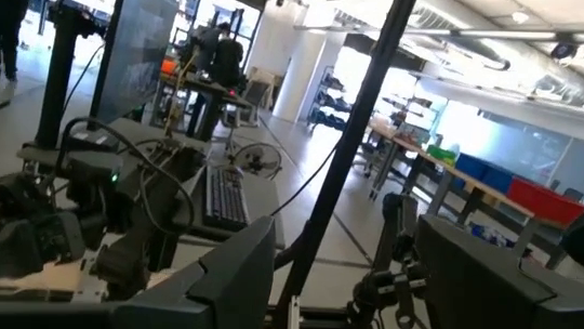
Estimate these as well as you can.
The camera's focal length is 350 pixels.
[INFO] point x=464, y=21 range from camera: 4.4 m
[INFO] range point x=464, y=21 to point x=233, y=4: 3.4 m
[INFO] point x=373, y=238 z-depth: 3.7 m
